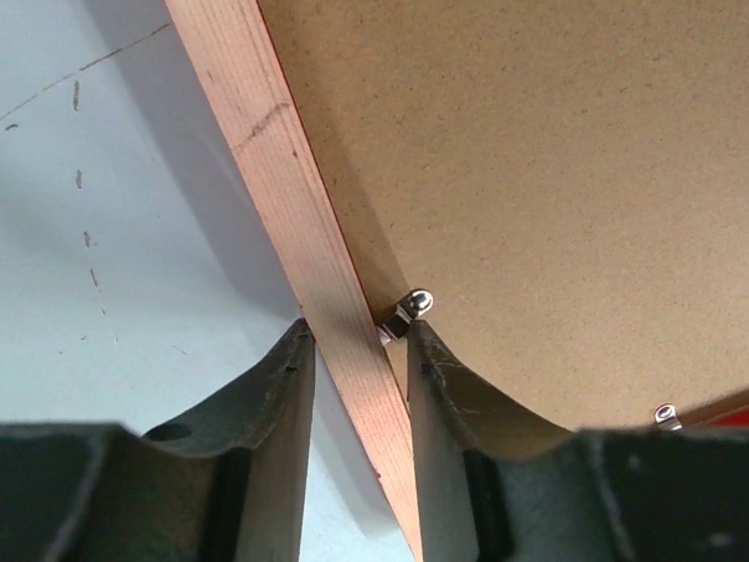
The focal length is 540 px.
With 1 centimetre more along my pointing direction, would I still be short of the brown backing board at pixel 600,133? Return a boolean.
true
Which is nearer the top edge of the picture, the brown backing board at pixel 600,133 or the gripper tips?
The brown backing board at pixel 600,133 is closer to the top edge than the gripper tips.
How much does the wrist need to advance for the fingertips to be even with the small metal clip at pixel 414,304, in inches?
0.3 inches.
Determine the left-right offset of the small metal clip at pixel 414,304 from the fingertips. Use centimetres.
Something like 1.5 centimetres to the right.
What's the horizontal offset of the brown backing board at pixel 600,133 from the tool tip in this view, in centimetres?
6.2 centimetres to the right to line up with the brown backing board at pixel 600,133.
